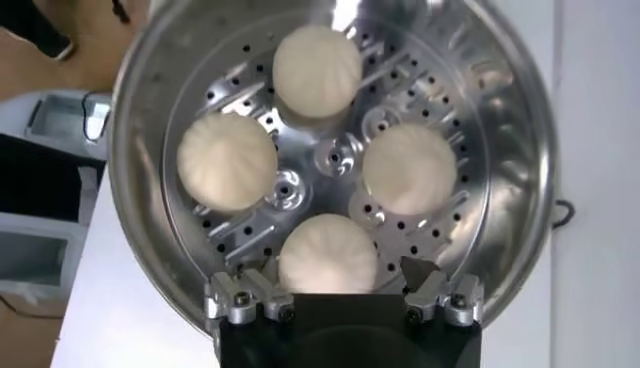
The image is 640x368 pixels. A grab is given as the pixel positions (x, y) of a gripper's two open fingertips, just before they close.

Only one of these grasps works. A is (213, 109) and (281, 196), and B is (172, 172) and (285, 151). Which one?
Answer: A

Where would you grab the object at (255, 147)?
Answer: [[220, 222], [229, 110]]

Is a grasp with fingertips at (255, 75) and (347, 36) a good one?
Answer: Yes

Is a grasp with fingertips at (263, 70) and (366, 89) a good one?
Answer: Yes

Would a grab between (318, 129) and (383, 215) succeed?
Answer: No

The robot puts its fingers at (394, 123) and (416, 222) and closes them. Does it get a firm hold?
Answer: Yes

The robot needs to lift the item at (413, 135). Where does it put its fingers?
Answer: [[377, 127], [432, 218]]

